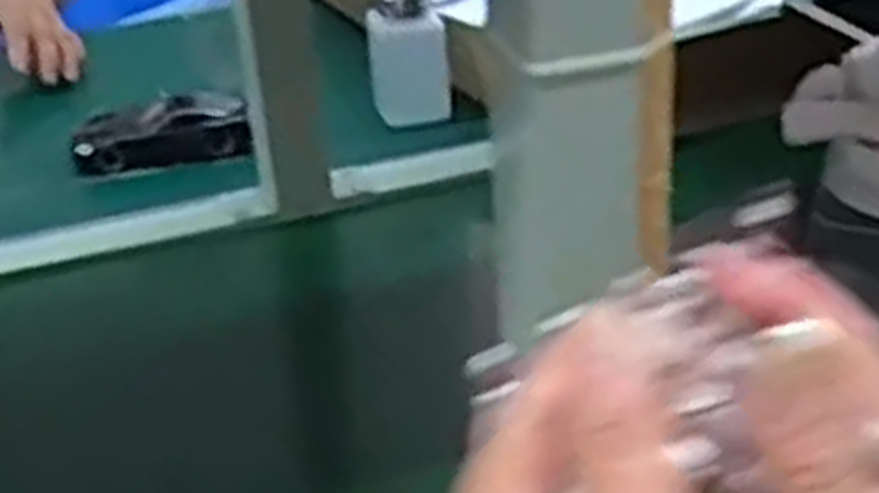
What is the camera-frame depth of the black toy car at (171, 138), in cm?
101.9
